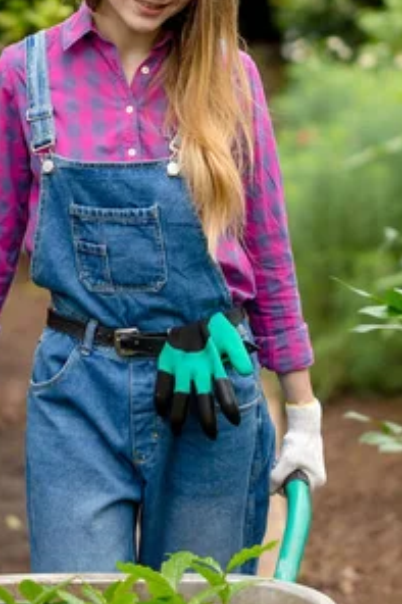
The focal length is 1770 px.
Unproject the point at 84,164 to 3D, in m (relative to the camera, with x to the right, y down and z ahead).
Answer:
(-0.16, -0.18, 2.37)

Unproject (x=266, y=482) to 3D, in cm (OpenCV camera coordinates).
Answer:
(9, 26, 261)

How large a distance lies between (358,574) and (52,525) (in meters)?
2.27

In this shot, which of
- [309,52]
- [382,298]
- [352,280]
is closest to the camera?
[382,298]

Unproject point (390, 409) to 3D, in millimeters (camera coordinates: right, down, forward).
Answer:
(661, 372, 6229)

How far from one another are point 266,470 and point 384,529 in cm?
242

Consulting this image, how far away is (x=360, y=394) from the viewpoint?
21.1 feet

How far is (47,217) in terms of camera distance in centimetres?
239

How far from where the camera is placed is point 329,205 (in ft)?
21.2

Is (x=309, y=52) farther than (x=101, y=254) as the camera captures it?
Yes

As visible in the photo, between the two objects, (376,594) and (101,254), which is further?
(376,594)

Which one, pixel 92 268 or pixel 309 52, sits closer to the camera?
pixel 92 268

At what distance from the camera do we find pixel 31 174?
2.48 m

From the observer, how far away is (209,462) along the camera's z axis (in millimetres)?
2477

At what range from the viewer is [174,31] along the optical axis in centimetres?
250

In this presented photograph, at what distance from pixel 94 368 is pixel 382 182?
4.12m

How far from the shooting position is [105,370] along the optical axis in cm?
239

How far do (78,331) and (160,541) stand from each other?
1.08 feet

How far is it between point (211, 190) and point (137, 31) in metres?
0.28

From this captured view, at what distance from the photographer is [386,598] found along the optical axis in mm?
4335

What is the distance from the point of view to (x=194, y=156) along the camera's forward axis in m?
2.36

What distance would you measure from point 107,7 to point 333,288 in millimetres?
4016

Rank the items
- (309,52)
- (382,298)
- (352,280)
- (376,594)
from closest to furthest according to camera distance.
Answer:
(382,298) < (376,594) < (352,280) < (309,52)
